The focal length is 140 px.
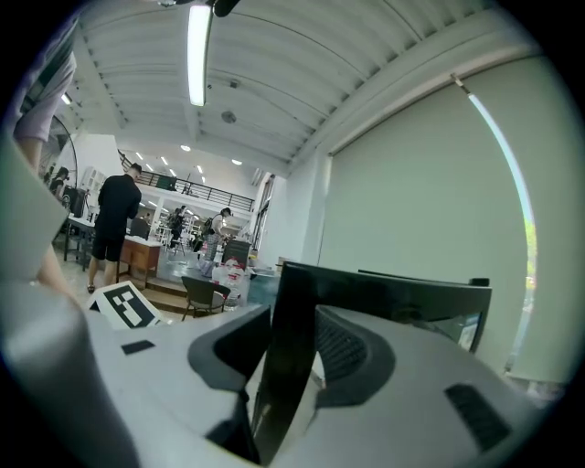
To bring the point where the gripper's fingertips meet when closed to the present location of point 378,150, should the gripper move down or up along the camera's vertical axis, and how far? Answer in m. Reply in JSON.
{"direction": "up", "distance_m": 0.881}

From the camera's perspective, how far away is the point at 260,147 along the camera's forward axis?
2.307 m

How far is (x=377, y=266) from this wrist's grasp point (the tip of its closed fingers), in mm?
1060

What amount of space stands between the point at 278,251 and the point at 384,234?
1.663 metres

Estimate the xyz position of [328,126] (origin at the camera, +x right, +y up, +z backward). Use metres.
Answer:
(0.459, 1.432, -1.502)

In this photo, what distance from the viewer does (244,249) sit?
2.769 meters

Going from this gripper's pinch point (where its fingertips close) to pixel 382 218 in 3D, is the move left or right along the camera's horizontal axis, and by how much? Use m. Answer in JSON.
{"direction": "right", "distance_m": 0.711}

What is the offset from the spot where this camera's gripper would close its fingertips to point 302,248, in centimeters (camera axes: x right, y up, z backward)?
(10.6, -9.3, -148.4)

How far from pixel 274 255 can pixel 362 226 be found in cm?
161.9

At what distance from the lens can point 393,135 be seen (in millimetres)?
935

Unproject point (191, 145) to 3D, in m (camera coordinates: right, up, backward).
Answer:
(-1.856, 1.637, -1.900)

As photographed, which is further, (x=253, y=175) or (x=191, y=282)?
(x=253, y=175)

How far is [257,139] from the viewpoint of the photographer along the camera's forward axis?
2.093 meters

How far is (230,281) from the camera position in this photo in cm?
178.4

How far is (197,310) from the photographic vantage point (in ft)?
4.763

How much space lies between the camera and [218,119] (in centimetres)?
163.2

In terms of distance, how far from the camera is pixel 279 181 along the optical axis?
133.67 inches

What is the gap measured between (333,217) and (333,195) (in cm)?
30.2

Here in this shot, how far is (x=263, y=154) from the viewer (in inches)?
97.25

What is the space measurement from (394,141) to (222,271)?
257.4cm

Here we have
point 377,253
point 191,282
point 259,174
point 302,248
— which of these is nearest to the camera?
point 377,253

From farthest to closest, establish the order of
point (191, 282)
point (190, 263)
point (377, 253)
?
1. point (190, 263)
2. point (191, 282)
3. point (377, 253)

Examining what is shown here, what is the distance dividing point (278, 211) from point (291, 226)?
904mm

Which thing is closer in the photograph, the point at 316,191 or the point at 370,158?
the point at 370,158

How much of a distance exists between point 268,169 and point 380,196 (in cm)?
222.9

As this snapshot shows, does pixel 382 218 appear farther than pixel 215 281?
No

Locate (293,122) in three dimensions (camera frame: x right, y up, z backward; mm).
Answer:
(4, 1645, -1680)
